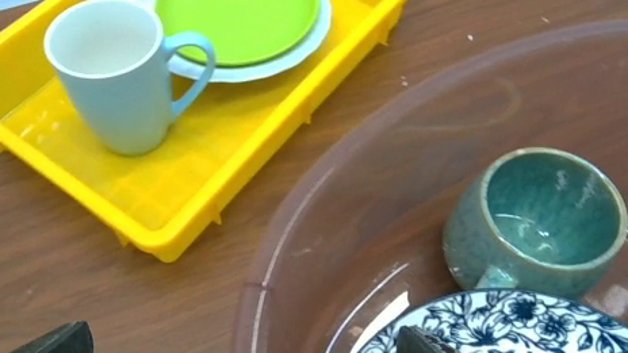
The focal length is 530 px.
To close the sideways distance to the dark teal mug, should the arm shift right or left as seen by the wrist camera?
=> right
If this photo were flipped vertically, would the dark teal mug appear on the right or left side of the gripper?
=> right
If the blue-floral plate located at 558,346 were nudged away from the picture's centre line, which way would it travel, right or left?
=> right
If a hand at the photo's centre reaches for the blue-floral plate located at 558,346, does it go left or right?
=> right
